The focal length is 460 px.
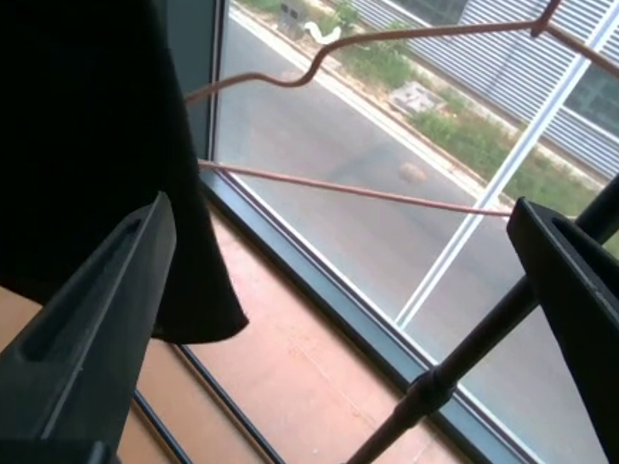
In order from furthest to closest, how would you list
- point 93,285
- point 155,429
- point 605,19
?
point 155,429 > point 605,19 > point 93,285

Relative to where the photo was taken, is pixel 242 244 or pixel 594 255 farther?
pixel 242 244

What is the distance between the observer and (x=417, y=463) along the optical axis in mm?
1121

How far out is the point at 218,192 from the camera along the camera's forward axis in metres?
1.47

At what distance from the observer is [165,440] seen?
3.560 feet

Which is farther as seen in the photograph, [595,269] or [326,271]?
[326,271]

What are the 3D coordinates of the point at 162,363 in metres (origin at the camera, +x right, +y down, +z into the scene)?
(-0.382, 0.344, 1.182)

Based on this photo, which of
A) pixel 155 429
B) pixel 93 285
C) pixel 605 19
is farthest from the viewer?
pixel 155 429

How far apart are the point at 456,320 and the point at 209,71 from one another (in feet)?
3.25

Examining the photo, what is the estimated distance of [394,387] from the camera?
1.22 m

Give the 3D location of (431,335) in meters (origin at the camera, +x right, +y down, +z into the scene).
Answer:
(0.336, 0.285, 1.252)

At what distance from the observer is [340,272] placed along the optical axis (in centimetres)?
137.7

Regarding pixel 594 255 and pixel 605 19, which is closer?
pixel 594 255

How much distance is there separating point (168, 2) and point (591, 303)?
4.204ft

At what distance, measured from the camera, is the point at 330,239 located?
54.00 inches

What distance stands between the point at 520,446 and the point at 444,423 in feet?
0.70

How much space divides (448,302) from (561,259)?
1118 mm

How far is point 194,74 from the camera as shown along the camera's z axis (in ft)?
4.41

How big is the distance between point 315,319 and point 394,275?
256 millimetres

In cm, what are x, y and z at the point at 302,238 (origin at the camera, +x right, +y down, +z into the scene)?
(-2.3, 2.1, 141.3)

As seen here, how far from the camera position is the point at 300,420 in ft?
3.73

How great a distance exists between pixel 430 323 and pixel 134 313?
3.948 ft

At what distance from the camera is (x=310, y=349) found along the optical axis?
4.050ft
